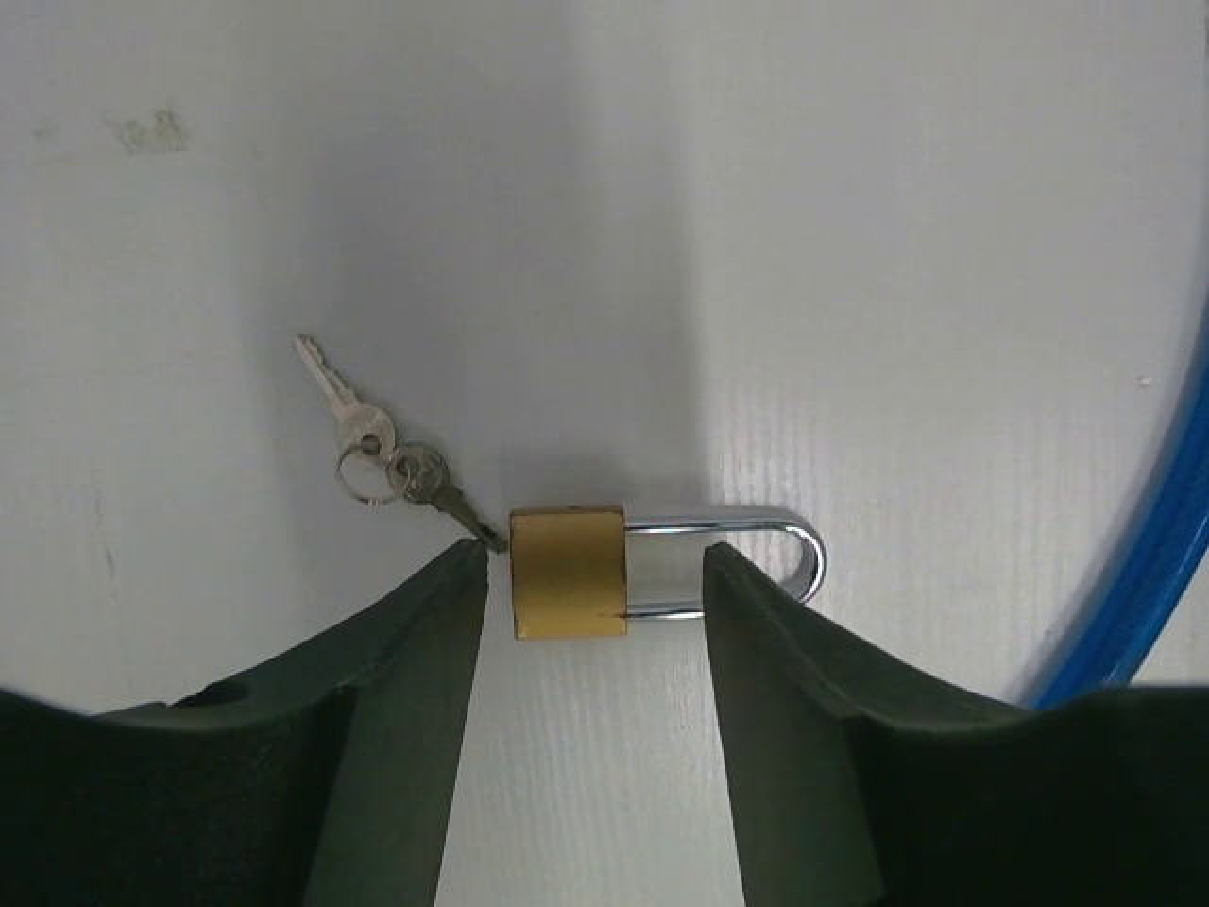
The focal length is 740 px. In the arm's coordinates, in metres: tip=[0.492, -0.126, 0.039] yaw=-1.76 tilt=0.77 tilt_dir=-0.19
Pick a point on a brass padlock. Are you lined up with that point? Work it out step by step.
Brass padlock: at (567, 571)
Where the gripper would land if lowered vertically: (592, 539)
Error right in the image ≈ -0.006 m
Error up in the image ≈ -0.007 m
Image right, in the arm's axes = (cos(yaw), sin(yaw)) = (cos(-1.76), sin(-1.76)) = (-0.188, -0.982)
Image up, in the arm's axes = (-sin(yaw), cos(yaw)) = (0.982, -0.188)
Move = error right * image right + error up * image up = -0.006 * (-0.188, -0.982) + (-0.007) * (0.982, -0.188) = (-0.006, 0.007) m
New position = tip + move = (0.492, -0.126) + (-0.006, 0.007) = (0.486, -0.119) m
Length of the move = sqrt((-0.006)^2 + 0.007^2) = 0.009 m
Lined up (within 0.02 m)? 0.009 < 0.02, so yes
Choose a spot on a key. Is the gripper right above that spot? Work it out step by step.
Key: at (454, 507)
Where the gripper would land if lowered vertically: (592, 539)
Error right in the image ≈ -0.034 m
Error up in the image ≈ 0.006 m
Image right, in the arm's axes = (cos(yaw), sin(yaw)) = (cos(-1.76), sin(-1.76)) = (-0.188, -0.982)
Image up, in the arm's axes = (-sin(yaw), cos(yaw)) = (0.982, -0.188)
Move = error right * image right + error up * image up = -0.034 * (-0.188, -0.982) + 0.006 * (0.982, -0.188) = (0.012, 0.032) m
New position = tip + move = (0.492, -0.126) + (0.012, 0.032) = (0.504, -0.094) m
Length of the move = sqrt(0.012^2 + 0.032^2) = 0.034 m
Lined up (within 0.02 m)? 0.034 >= 0.02, so no
